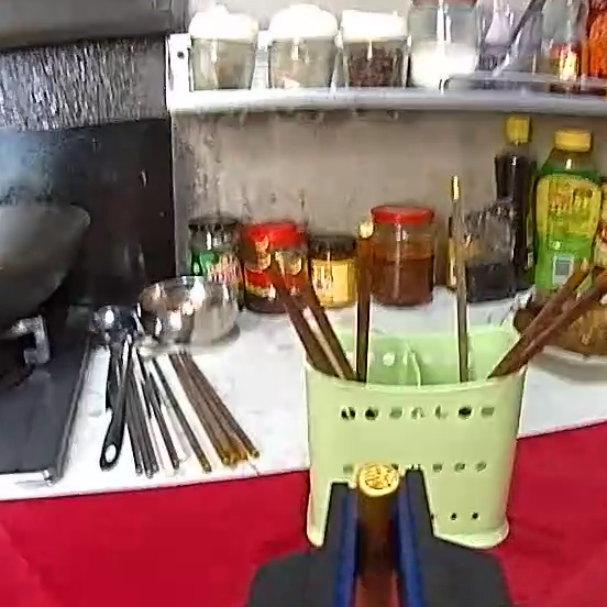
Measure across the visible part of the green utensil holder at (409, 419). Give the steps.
Real size ≈ 13.4 cm
Edge pixels: (308, 437), (517, 437)
Size in the image = 517 − 308 = 209 px
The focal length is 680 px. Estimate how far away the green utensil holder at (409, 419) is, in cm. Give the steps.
Depth = focal length × real size ÷ size in the image = 680 × 13.4 ÷ 209 = 43.6 cm
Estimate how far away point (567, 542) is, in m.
0.45
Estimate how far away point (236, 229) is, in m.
0.85
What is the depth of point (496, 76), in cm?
78.5
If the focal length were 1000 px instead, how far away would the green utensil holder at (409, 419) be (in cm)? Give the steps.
Depth = focal length × real size ÷ size in the image = 1000 × 13.4 ÷ 209 = 64.1 cm
